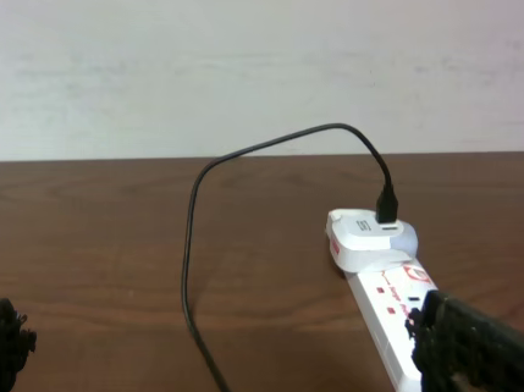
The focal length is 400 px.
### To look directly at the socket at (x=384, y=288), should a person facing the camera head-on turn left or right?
left

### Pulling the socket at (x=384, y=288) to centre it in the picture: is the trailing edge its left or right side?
right

